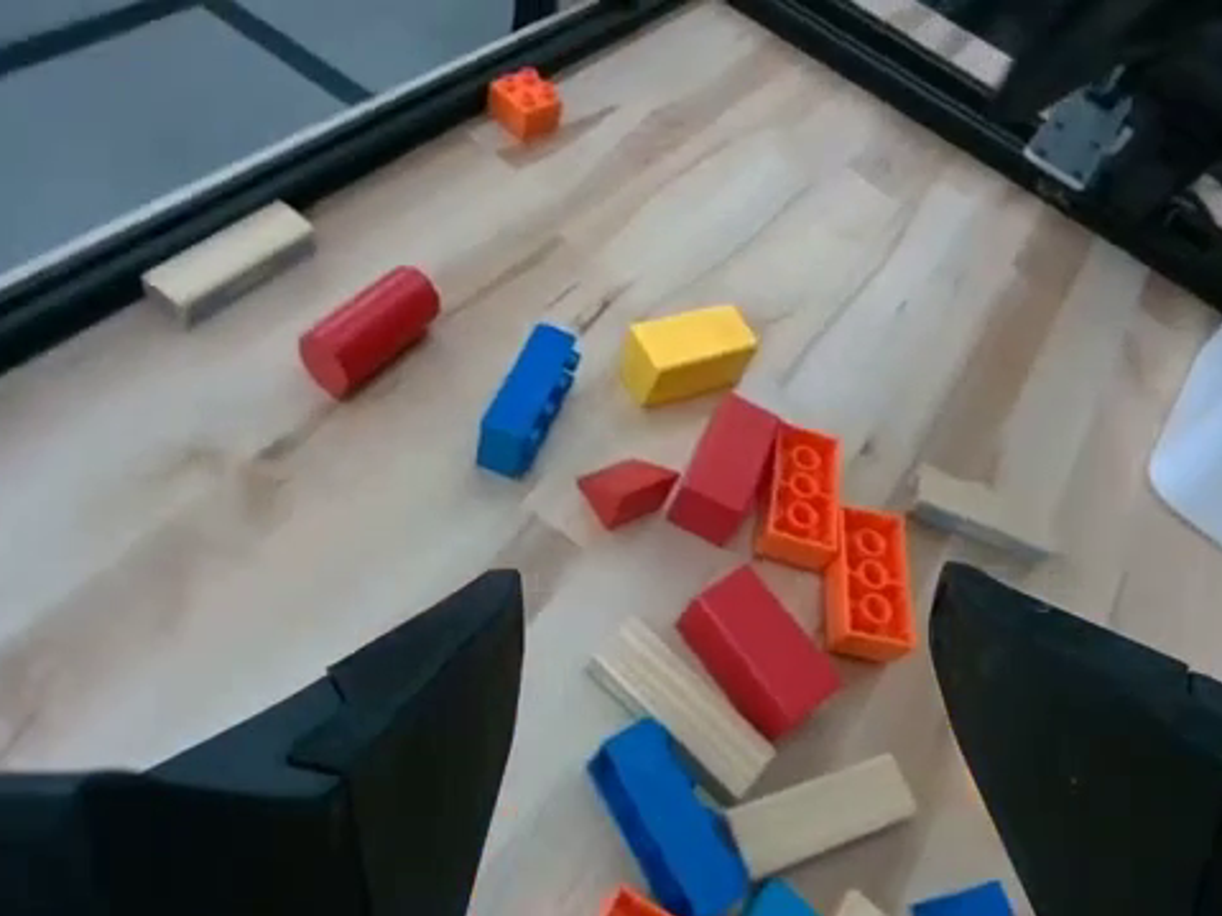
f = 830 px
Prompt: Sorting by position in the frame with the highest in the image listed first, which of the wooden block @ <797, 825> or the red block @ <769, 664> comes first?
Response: The red block.

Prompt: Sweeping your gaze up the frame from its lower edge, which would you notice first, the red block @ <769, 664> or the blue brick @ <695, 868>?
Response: The blue brick.

